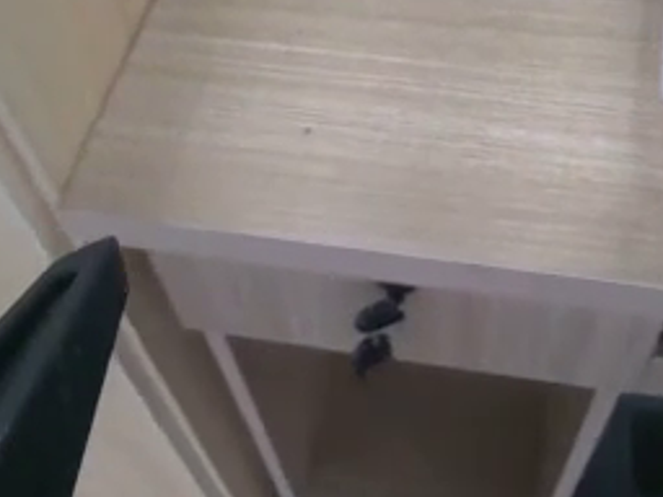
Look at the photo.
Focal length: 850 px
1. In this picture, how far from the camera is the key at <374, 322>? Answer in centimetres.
42.1 cm
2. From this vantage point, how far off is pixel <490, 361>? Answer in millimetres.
477 mm
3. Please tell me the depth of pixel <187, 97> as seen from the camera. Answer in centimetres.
45.1 cm
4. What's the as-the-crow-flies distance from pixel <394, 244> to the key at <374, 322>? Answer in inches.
1.9 in
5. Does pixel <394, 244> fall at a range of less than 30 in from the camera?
yep
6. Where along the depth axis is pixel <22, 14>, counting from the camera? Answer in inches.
14.6 in
